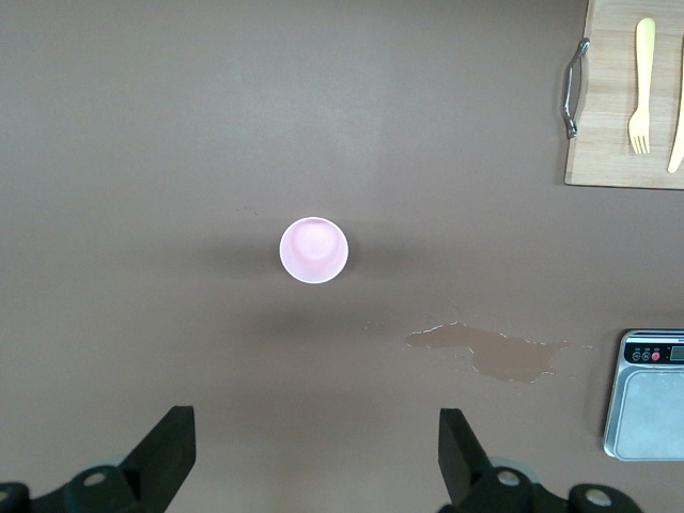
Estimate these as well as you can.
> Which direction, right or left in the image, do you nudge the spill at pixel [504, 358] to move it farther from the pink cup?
Right
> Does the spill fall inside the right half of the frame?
Yes
